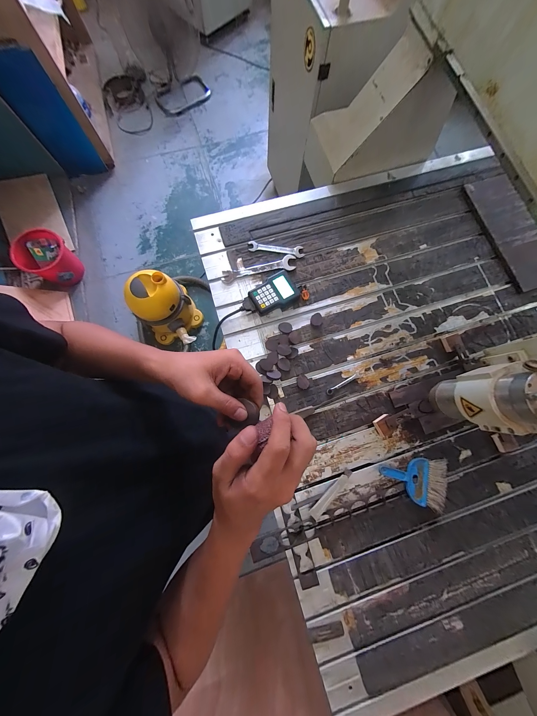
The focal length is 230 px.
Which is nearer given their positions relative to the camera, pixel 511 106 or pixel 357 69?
pixel 511 106

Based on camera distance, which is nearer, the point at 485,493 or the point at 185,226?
the point at 485,493

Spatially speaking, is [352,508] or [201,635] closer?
[201,635]

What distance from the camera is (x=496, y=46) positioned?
45.9 cm

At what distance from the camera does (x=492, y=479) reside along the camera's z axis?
0.663 meters

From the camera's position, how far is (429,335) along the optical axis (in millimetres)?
742

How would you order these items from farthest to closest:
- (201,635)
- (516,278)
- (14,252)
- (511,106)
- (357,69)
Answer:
(14,252)
(357,69)
(516,278)
(511,106)
(201,635)

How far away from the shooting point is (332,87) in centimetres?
96.7

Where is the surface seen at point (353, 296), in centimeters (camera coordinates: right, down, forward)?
(28.7, -20.9, 76.4)

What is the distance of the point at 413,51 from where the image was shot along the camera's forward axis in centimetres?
61.9

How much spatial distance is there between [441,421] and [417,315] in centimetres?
34.2

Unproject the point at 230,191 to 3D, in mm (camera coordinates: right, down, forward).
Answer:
(-298, -1291, 1746)

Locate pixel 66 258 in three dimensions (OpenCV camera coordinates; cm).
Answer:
(-122.7, -60.1, 136.6)

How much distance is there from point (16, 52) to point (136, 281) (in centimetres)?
134.4

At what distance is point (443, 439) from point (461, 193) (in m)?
0.905

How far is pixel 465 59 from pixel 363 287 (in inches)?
20.72

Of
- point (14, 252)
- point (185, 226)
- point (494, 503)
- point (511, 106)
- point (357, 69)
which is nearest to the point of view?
point (511, 106)

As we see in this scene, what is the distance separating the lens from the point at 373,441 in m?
0.677

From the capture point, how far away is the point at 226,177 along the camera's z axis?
5.796 ft

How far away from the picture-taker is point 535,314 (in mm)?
766

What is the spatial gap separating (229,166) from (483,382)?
219.4cm

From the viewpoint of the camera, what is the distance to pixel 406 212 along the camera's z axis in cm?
83.8

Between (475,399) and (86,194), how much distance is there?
251.6 cm
